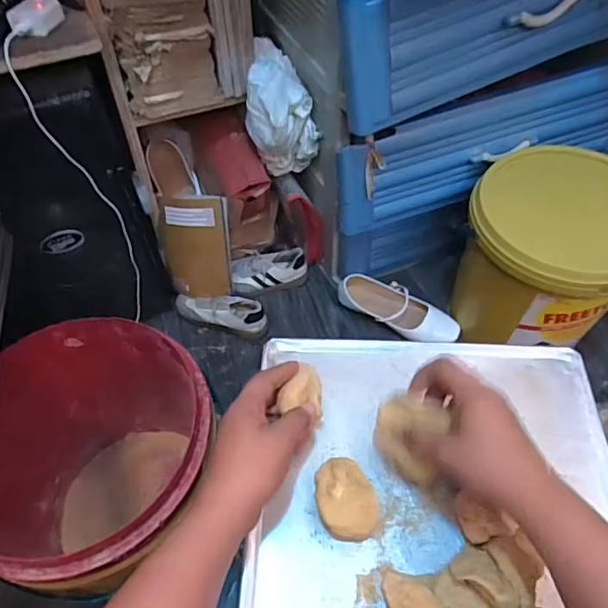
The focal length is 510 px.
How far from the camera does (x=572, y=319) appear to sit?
803mm

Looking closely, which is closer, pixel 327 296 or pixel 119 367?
pixel 119 367

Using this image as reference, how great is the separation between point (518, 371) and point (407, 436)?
0.552ft

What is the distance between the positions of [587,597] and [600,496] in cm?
17.1

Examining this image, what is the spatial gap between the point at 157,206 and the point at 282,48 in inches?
14.38

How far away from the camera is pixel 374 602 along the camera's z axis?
0.403 metres

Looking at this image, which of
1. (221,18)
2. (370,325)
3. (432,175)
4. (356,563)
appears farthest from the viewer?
(370,325)

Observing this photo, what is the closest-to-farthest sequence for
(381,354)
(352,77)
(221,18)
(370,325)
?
(381,354) < (352,77) < (221,18) < (370,325)

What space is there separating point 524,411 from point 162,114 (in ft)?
2.285

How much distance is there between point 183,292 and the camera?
3.369ft

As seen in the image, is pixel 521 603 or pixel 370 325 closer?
pixel 521 603

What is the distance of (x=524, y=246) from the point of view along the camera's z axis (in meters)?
0.761

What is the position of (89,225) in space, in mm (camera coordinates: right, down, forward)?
(-364, -134, 858)

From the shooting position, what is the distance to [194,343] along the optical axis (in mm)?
1002

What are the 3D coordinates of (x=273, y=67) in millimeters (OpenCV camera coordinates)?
(-51, -394, 841)

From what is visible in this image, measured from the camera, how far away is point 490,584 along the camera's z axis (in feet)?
1.212

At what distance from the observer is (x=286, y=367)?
452mm

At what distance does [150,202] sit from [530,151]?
673 mm

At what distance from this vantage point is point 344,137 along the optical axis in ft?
2.621

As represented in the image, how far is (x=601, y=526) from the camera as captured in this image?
32.3cm

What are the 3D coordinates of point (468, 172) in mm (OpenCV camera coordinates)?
(282, -225, 864)

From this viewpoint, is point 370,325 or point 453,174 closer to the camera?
point 453,174

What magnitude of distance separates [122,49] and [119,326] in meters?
0.410
